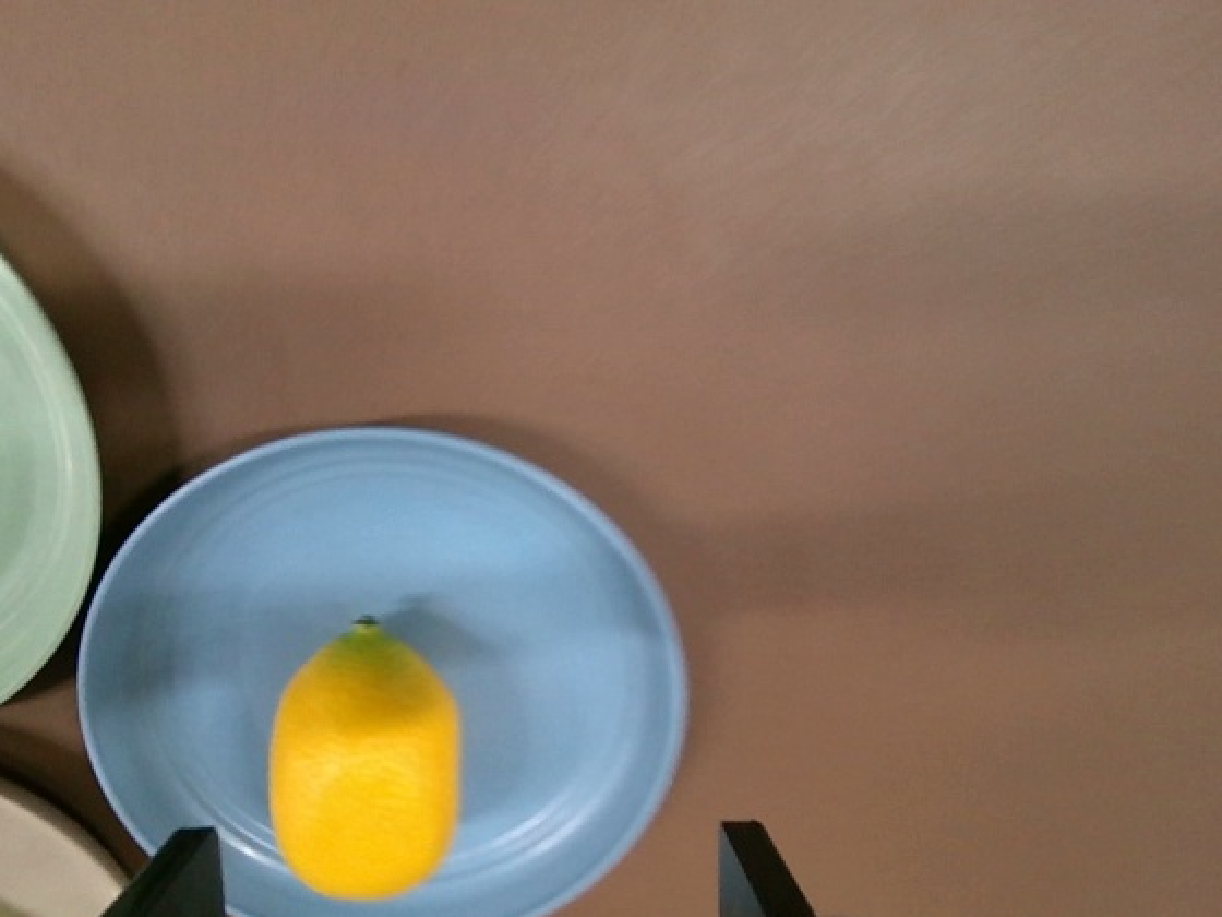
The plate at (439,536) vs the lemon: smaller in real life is the lemon.
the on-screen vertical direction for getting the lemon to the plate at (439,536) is up
